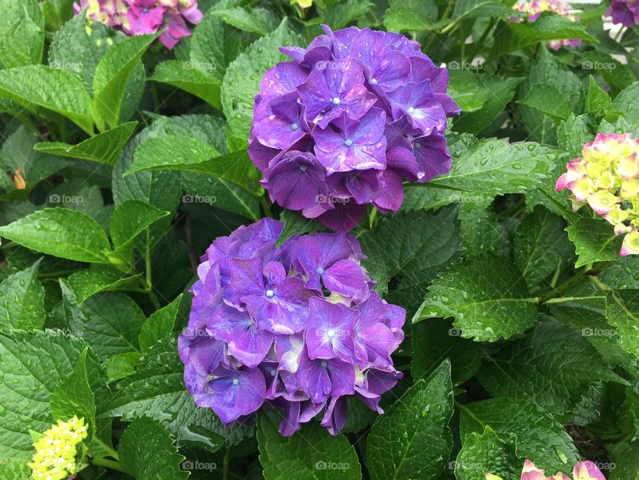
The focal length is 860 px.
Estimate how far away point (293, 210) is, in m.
0.607
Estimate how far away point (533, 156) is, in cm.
63.0
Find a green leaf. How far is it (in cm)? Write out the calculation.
Position in the image: (546, 368)
Opposite edges: (476, 375), (620, 377)
Size in the image = √((620 - 476)² + (377 - 375)²) = 144 px
Real size ≈ 11.4 cm
Depth = focal length × real size / size in the image = 860 × 11.4 / 144 = 68.1 cm
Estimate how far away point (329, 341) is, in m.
0.579
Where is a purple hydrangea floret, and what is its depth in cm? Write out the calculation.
Position in the image: (287, 329)
Opposite edges: (192, 307), (393, 351)
Size in the image = √((393 - 192)² + (351 - 307)²) = 206 px
Real size ≈ 14.2 cm
Depth = focal length × real size / size in the image = 860 × 14.2 / 206 = 59.3 cm
